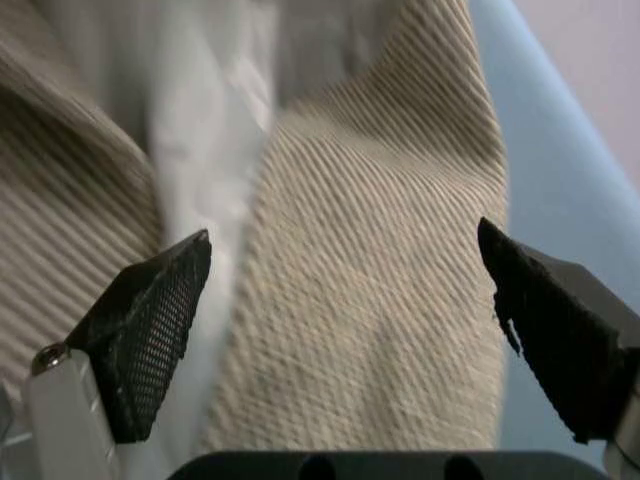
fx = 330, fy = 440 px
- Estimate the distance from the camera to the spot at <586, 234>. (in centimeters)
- 37.6 cm.
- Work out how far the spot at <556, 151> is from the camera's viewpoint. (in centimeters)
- 38.9 cm.
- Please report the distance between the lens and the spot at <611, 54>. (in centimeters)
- 46.5 cm.
